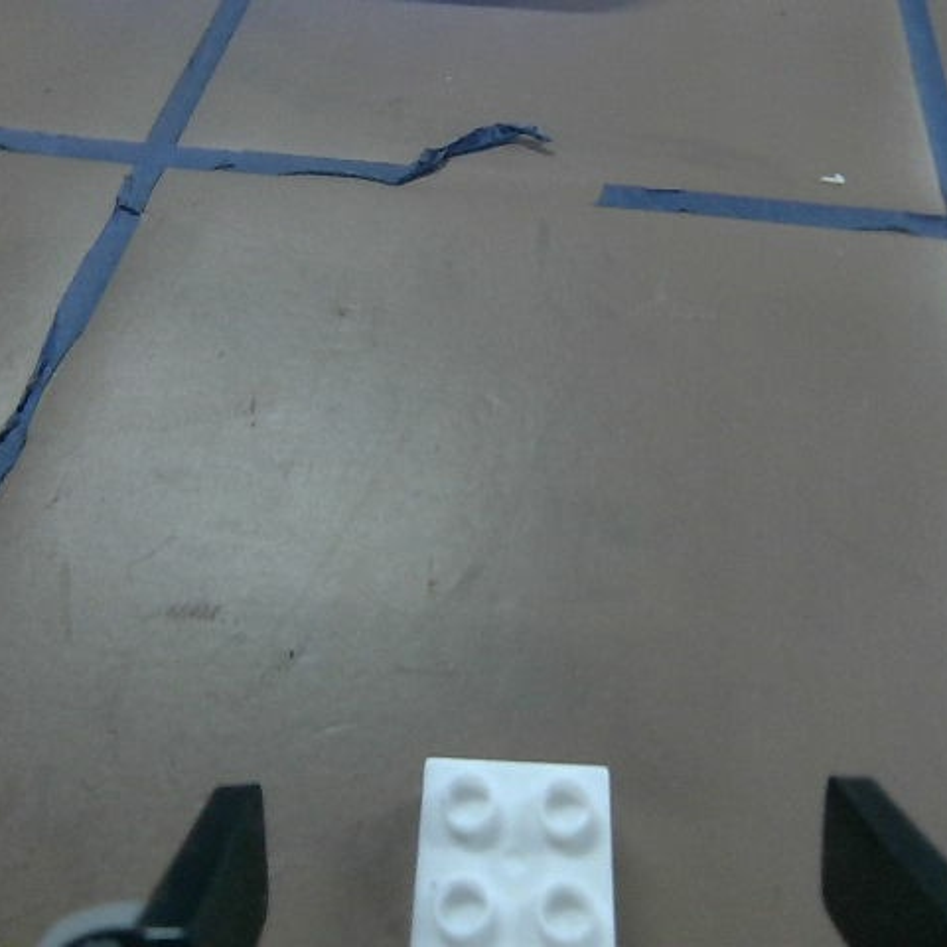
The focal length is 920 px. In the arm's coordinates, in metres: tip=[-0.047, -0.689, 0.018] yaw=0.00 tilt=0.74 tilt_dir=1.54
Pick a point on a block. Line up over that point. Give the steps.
Block: at (513, 880)
Spot straight below the gripper: (539, 803)
Offset right in the image ≈ -0.006 m
Offset up in the image ≈ -0.014 m
Image right, in the arm's axes = (cos(yaw), sin(yaw)) = (cos(0.00), sin(0.00)) = (1.000, 0.000)
Image up, in the arm's axes = (-sin(yaw), cos(yaw)) = (0.000, 1.000)
Move = offset right · image right + offset up · image up = -0.006 · (1.000, 0.000) + (-0.014) · (0.000, 1.000) = (-0.006, -0.014) m
New position = tip + move = (-0.047, -0.689) + (-0.006, -0.014) = (-0.053, -0.703) m
Length of the move = √((-0.006)² + (-0.014)²) = 0.015 m
Lined up to begin with (within 0.02 m)? 0.015 < 0.02, so yes
